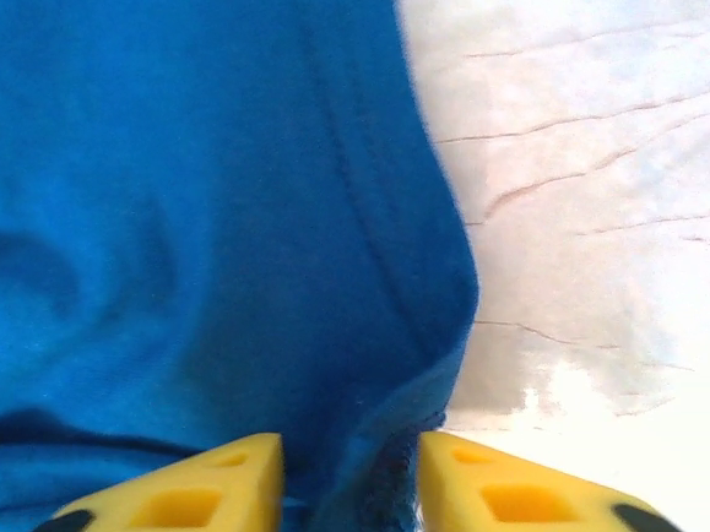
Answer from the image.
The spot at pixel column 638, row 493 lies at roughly 0.104 meters from the camera.
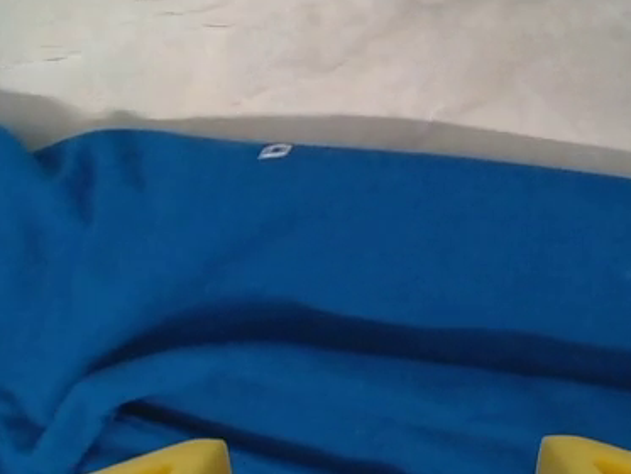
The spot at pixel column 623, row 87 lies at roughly 0.147 meters from the camera.
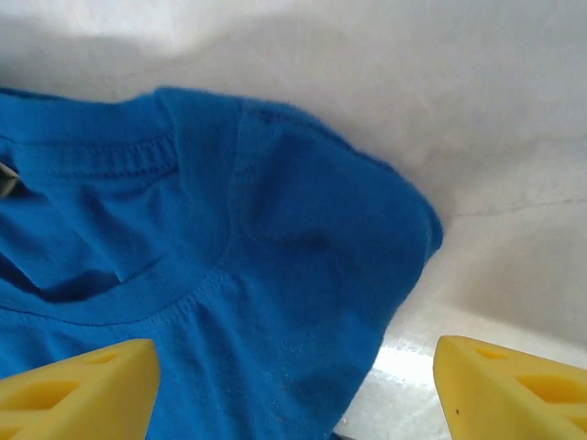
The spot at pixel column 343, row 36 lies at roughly 0.101 meters from the camera.
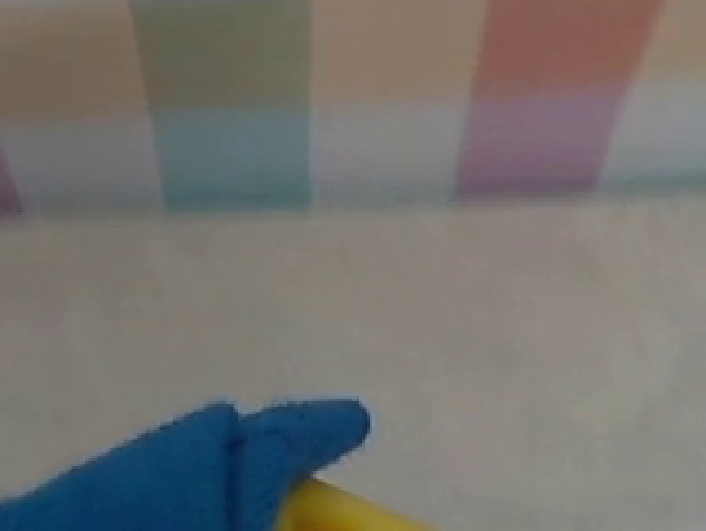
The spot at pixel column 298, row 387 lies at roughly 0.552 meters from the camera.
